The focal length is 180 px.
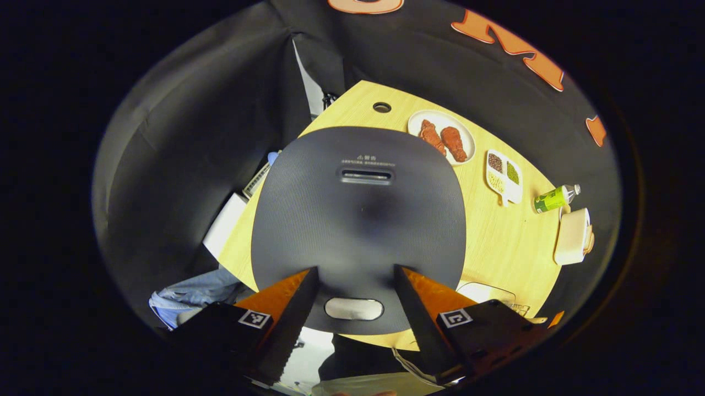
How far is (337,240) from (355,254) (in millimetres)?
22

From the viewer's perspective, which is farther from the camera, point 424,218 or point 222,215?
point 222,215

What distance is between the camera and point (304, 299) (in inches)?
4.41

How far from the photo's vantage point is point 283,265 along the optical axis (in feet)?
0.494

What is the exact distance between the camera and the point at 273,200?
0.556 feet

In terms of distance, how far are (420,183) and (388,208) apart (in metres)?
0.046

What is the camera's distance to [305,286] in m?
0.120

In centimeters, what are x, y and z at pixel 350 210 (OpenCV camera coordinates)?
(-0.3, 1.2, 16.6)

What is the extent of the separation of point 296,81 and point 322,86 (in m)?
0.159

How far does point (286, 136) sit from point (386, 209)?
1.157 meters

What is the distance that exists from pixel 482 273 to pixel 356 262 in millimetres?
333

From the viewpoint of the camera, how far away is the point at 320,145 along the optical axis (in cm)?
18.5

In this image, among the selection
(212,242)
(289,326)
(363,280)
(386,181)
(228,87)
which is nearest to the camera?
(289,326)

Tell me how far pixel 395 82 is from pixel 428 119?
0.193 metres

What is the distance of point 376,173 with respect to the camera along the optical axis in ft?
0.574

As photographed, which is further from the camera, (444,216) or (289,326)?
(444,216)

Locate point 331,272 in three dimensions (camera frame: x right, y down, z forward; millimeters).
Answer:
(-21, 78, 150)

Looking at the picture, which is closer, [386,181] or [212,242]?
[386,181]

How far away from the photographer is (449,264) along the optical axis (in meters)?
0.147

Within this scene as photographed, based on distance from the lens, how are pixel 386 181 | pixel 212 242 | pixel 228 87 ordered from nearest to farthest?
pixel 386 181 < pixel 228 87 < pixel 212 242

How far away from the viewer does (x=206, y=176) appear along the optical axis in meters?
0.560

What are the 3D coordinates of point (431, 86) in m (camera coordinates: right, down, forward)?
(0.238, -0.389, 0.392)

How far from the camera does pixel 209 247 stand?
70.2 centimetres
